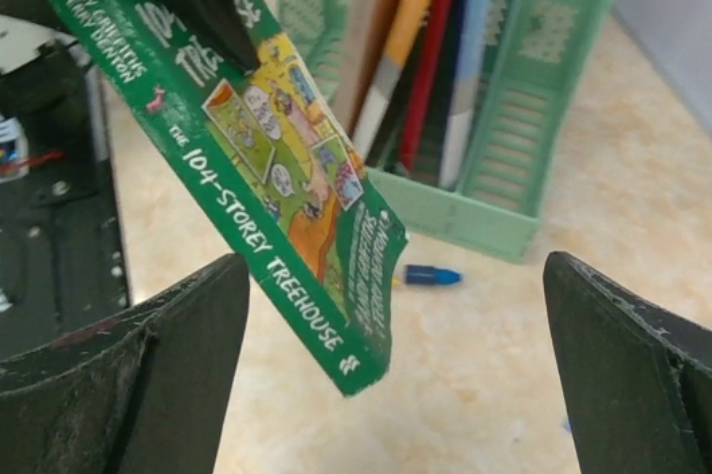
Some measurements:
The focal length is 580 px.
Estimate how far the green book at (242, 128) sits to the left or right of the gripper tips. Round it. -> Left by 6 cm.
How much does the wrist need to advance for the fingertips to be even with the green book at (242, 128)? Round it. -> Roughly 9 cm.
